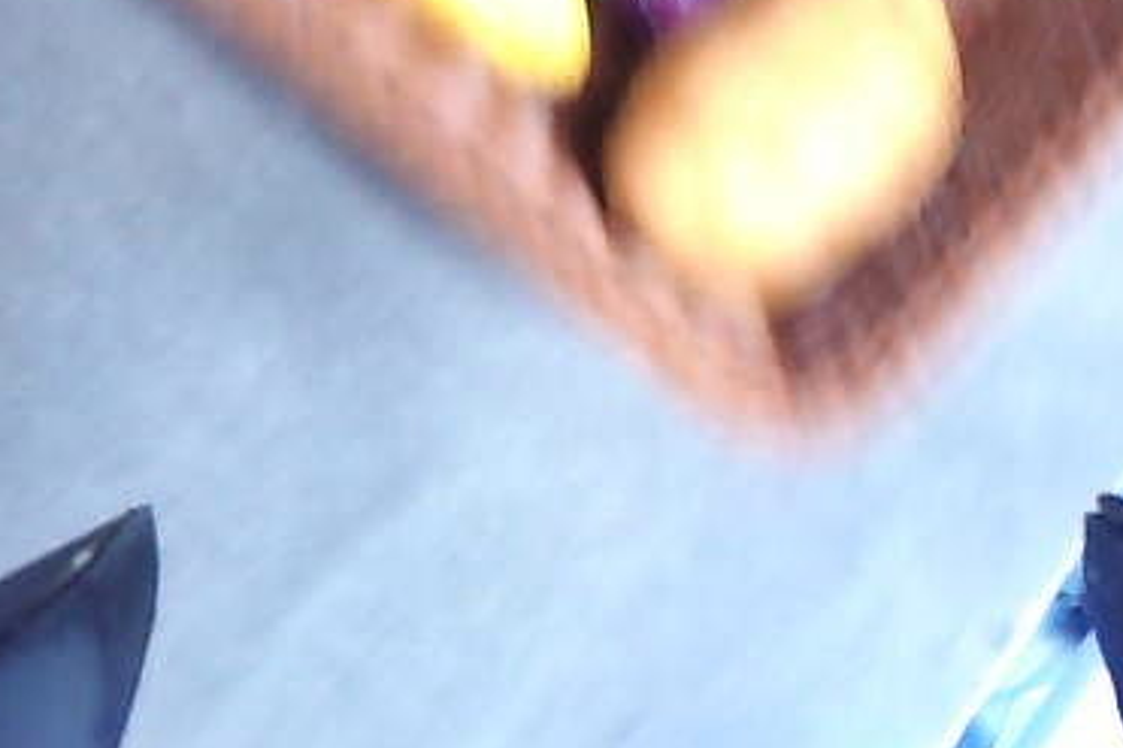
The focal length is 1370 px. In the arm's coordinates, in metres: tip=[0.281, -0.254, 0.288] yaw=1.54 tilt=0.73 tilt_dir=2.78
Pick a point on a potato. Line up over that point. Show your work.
Potato: pixel (779, 131)
Going straight down, the gripper lands at: (362, 670)
Gap right in the picture ≈ 0.076 m
Gap up in the picture ≈ 0.111 m
Picture right, in the arm's axes = (cos(yaw), sin(yaw)) = (cos(1.54), sin(1.54)) = (0.031, 1.000)
Picture up, in the arm's axes = (-sin(yaw), cos(yaw)) = (-1.000, 0.031)
Move = gap right * picture right + gap up * picture up = 0.076 * (0.031, 1.000) + 0.111 * (-1.000, 0.031) = (-0.109, 0.079) m
New position = tip + move = (0.281, -0.254) + (-0.109, 0.079) = (0.172, -0.175) m
Distance to move = sqrt((-0.109)^2 + 0.079^2) = 0.135 m
Lined up before moving (within 0.02 m)? 0.135 >= 0.02, so no
